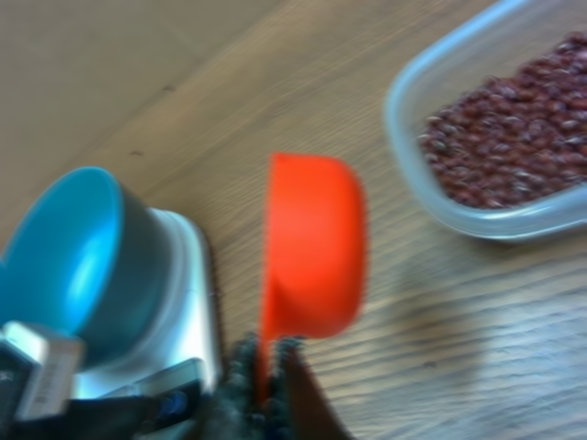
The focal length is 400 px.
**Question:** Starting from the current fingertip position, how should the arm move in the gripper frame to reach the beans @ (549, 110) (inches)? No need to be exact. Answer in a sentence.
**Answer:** Expressed in the hand's own frame, the displacement to the beans @ (549, 110) is 5 inches right, 2 inches up and 5 inches forward.

